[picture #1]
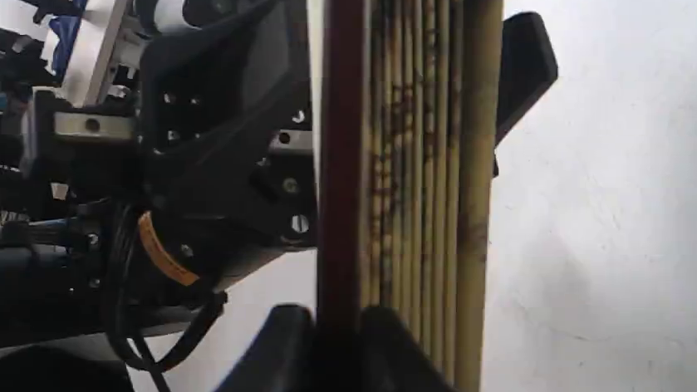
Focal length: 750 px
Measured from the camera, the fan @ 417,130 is 5.1 in away.
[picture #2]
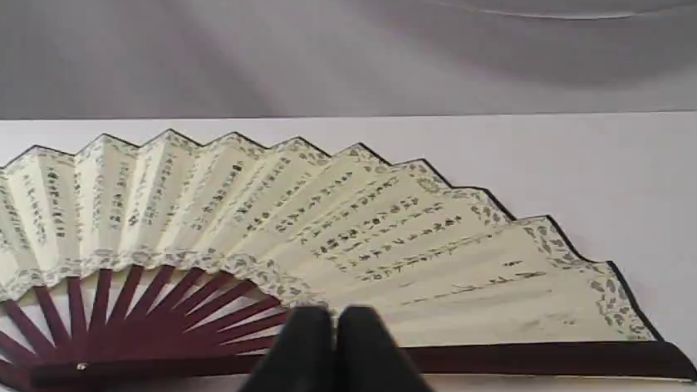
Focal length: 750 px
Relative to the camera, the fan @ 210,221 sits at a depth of 20.4 in.
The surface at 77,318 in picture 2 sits 16.9 in from the camera.
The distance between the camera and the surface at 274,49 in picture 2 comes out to 53.1 in.
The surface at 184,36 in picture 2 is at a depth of 52.8 in.
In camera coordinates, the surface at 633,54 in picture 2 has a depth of 52.5 in.
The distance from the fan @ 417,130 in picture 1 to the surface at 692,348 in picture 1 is 6.7 in.
